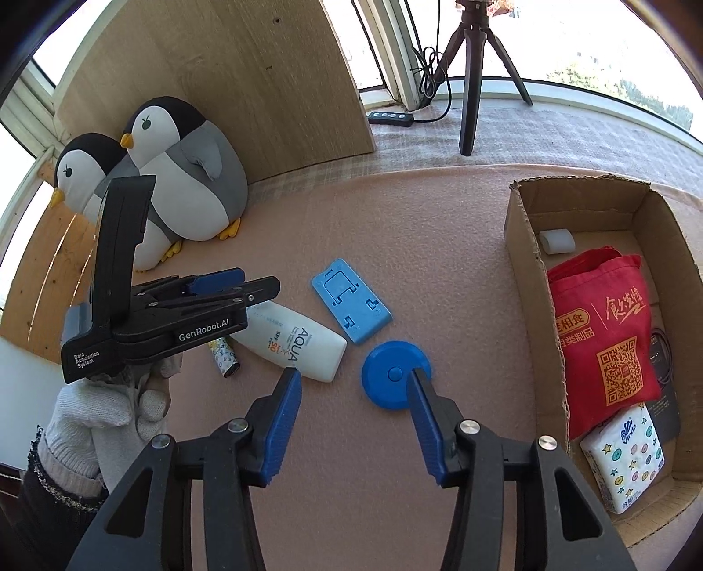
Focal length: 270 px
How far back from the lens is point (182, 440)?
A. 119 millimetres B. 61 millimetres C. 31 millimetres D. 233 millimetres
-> D. 233 millimetres
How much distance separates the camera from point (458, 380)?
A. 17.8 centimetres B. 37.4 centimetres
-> A. 17.8 centimetres
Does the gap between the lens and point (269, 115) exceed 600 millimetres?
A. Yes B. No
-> B. No
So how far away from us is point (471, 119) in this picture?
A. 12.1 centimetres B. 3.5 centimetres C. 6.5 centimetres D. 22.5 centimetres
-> D. 22.5 centimetres
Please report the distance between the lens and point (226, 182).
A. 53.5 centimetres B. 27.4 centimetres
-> B. 27.4 centimetres
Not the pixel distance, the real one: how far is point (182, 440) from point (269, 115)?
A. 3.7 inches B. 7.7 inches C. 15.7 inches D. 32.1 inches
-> C. 15.7 inches
